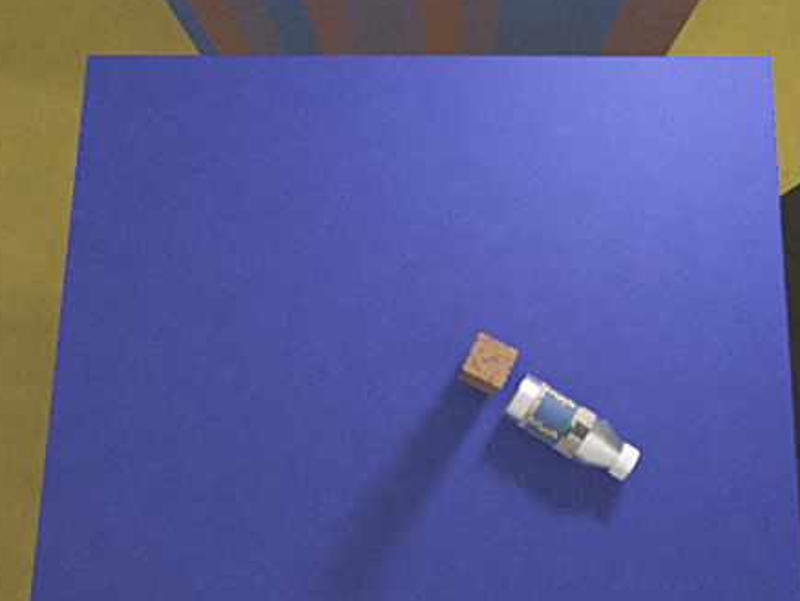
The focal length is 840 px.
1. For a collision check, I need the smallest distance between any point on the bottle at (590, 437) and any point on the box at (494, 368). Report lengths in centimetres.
1.7
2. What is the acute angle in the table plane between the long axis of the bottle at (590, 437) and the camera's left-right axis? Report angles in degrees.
32
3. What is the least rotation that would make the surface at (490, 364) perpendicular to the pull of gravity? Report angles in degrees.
0
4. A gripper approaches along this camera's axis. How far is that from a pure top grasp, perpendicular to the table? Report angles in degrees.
9
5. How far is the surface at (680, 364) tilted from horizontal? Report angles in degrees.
0
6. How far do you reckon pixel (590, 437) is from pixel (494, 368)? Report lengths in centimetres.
13.6
